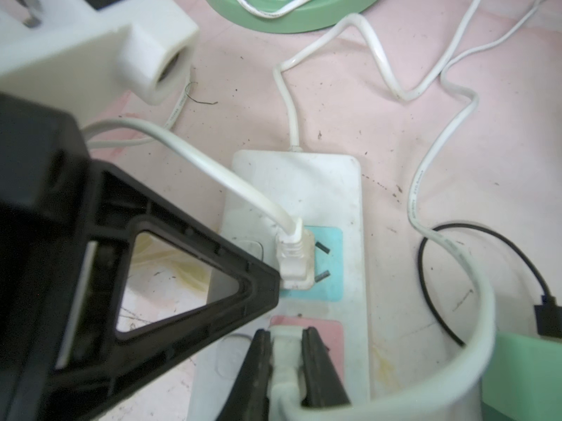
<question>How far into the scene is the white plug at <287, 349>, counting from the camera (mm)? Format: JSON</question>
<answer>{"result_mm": 86}</answer>
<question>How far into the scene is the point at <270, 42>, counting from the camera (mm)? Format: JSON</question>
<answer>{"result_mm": 212}</answer>
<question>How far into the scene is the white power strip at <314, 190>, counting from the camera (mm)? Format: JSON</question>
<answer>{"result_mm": 147}</answer>
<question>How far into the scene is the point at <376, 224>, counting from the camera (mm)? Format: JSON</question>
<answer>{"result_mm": 152}</answer>
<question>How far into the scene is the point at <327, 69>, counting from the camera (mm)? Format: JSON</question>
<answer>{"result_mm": 197}</answer>
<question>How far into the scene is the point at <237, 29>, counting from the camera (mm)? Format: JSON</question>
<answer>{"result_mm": 219}</answer>
